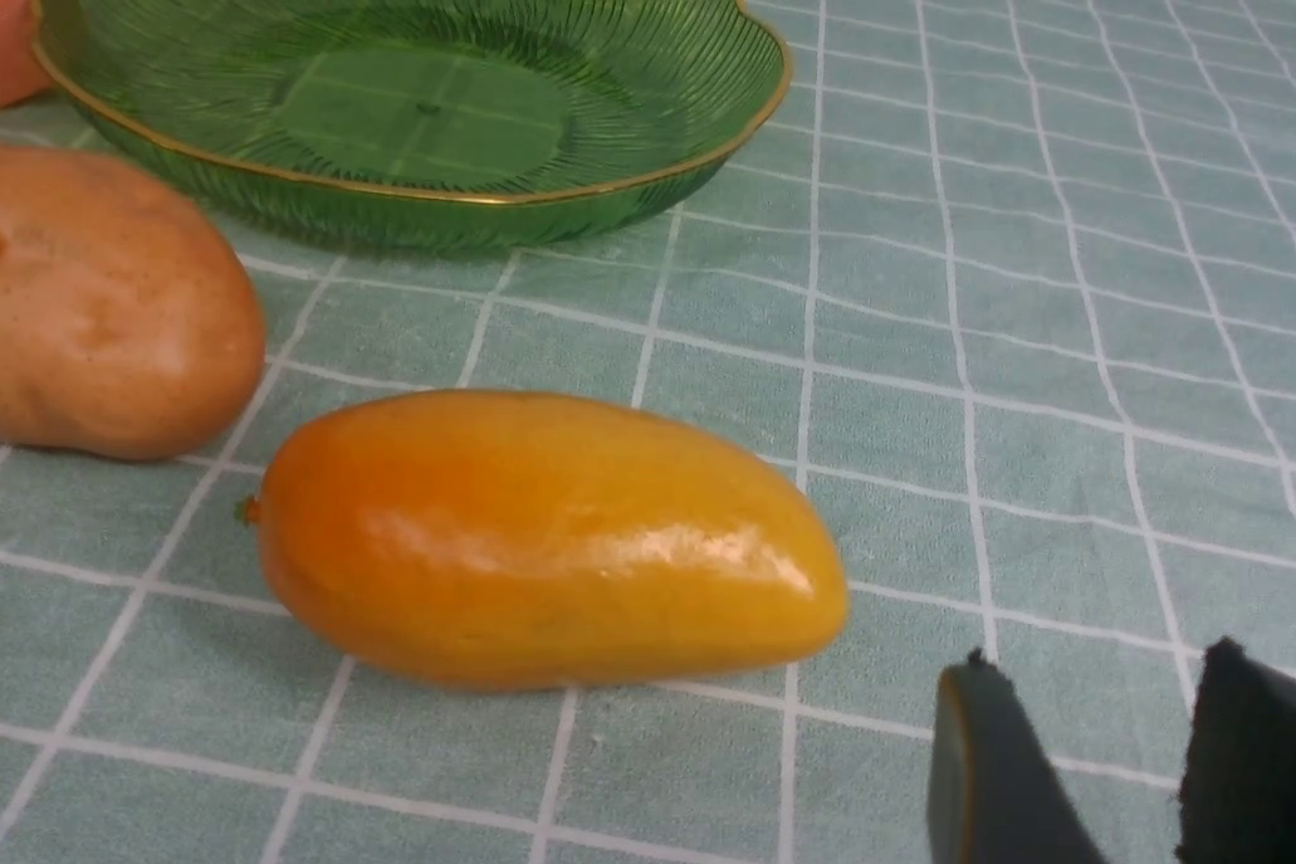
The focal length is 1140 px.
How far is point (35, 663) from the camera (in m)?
0.232
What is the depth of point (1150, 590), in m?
0.292
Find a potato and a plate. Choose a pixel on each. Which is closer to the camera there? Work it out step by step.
Potato: at (45, 303), depth ≈ 23.7 cm
Plate: at (386, 123), depth ≈ 40.4 cm
Depths: 23.7 < 40.4
Closer: potato
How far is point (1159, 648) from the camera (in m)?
0.279
